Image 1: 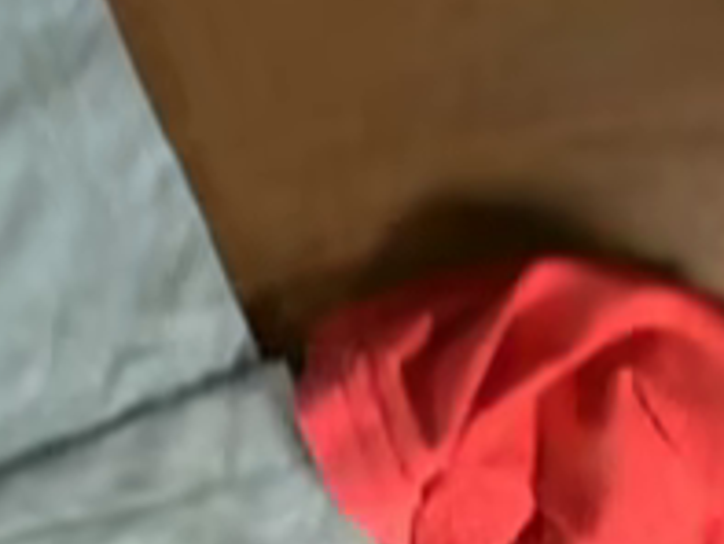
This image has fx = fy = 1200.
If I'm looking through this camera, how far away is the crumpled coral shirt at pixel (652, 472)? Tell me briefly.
Approximately 249mm.
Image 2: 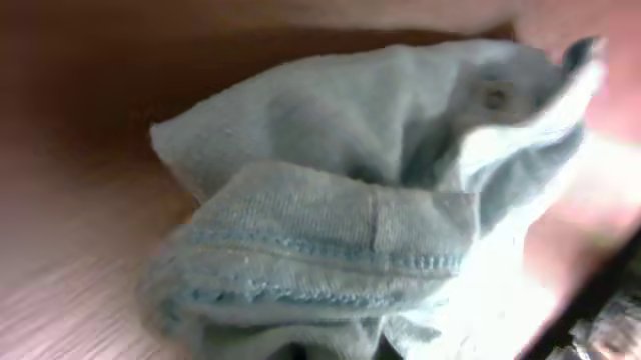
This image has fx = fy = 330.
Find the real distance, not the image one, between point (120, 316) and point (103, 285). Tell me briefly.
Approximately 13mm.
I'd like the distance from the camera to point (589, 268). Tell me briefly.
It's about 339mm away.
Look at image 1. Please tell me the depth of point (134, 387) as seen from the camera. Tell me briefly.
Depth: 280mm.
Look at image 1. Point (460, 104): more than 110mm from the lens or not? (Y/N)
Y
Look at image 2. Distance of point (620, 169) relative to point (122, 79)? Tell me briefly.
Roughly 355mm.
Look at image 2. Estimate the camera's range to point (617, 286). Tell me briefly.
About 387mm.
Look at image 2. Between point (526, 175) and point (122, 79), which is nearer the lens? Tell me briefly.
Looks like point (122, 79).
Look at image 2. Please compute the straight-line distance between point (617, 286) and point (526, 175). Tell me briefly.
About 384mm, straight-line.
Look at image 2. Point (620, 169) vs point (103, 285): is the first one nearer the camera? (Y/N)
N
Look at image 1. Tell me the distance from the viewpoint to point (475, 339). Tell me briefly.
Roughly 249mm.
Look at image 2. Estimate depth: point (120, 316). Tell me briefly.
Looks like 96mm.
